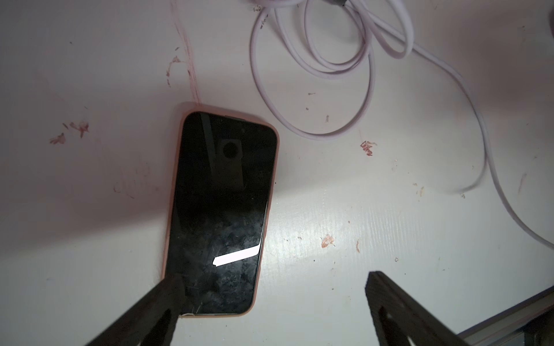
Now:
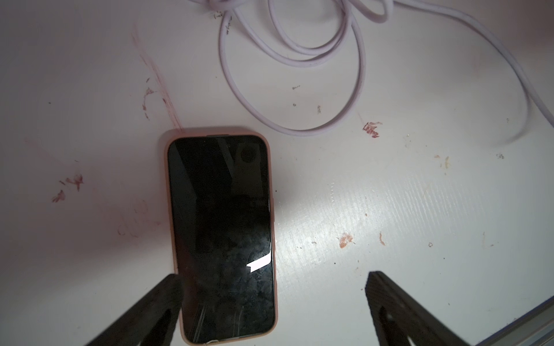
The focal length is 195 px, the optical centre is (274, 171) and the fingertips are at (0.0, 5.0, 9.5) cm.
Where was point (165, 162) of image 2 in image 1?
[180, 131]
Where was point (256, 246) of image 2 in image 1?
[249, 230]
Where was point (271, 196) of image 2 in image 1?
[272, 186]
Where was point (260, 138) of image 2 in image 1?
[272, 130]
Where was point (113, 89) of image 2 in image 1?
[141, 47]
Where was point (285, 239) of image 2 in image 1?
[275, 230]
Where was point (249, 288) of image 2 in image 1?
[234, 268]
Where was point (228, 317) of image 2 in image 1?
[208, 292]
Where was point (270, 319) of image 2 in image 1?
[247, 301]
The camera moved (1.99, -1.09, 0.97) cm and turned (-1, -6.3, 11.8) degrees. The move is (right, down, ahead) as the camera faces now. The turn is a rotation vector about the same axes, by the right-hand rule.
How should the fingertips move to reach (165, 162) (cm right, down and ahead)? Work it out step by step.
Same point in image 1: (180, 131)
Lens distortion: small
Corrected for the turn = (180, 131) rotated by (1, 6.3, -11.8) degrees = (199, 146)
Disparity in x = 199 − 165 = 34 px
Pixels from centre = 199 − 274 = -75 px
Depth = (focal length × move right − pixels from centre × move ahead) ÷ disparity = (195 × 1.99 − (-75) × 0.97) ÷ 34 = (388.05 − (-72.75)) ÷ 34 = 460.8 ÷ 34 = 13.6 cm
Right of the camera = (x − centre x) × depth ÷ focal length = (165 − 274) × 13.6 ÷ 195 = -7.6 cm
Down from the camera = (y − centre y) × depth ÷ focal length = (162 − 171) × 13.6 ÷ 195 = -0.6 cm
From the fingertips = (right, down, depth) − fingertips = (-7.6, -0.6, 13.6) − (0.0, 5.0, 9.5) = (-7.6, -5.6, 4.1) cm
Would the fingertips close on that exact spot? no
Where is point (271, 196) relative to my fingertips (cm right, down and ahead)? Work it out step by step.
Same point in image 1: (272, 186)
Lens distortion: small
Corrected for the turn = (272, 186) rotated by (1, 6.3, -11.8) degrees = (296, 181)
Disparity in x = 296 − 271 = 25 px
Pixels from centre = 296 − 274 = 22 px
Depth = (focal length × move right − pixels from centre × move ahead) ÷ disparity = (195 × 1.99 − 22 × 0.97) ÷ 25 = (388.05 − 21.34) ÷ 25 = 366.71 ÷ 25 = 14.7 cm
Right of the camera ≈ -0.3 cm
Down from the camera ≈ 1.7 cm
From the fingertips = (right, down, depth) − fingertips = (-0.3, 1.7, 14.7) − (0.0, 5.0, 9.5) = (-0.3, -3.3, 5.2) cm
Would the fingertips close on that exact spot? no
